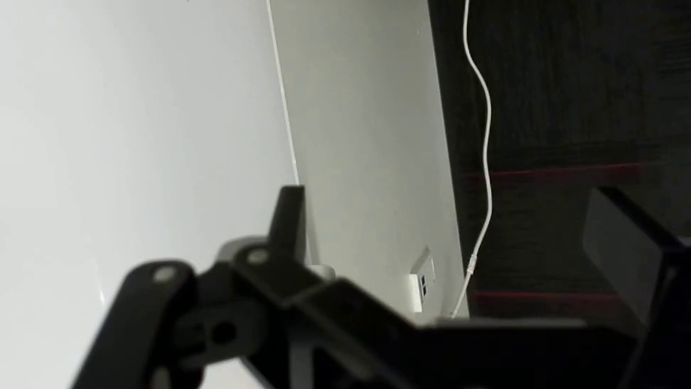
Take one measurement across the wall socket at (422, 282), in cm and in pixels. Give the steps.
Actual size ≈ 11.1 cm
Opposite edges: (422, 252), (422, 311)
Size in the image = 311 − 252 = 59 px
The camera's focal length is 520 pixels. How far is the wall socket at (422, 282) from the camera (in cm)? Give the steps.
Distance = focal length × actual size / size in the image = 520 × 11.1 / 59 = 97.8 cm
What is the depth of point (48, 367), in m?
0.278
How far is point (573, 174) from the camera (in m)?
1.305
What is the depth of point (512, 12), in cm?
130.2
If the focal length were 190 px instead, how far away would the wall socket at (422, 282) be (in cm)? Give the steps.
Distance = focal length × actual size / size in the image = 190 × 11.1 / 59 = 35.7 cm
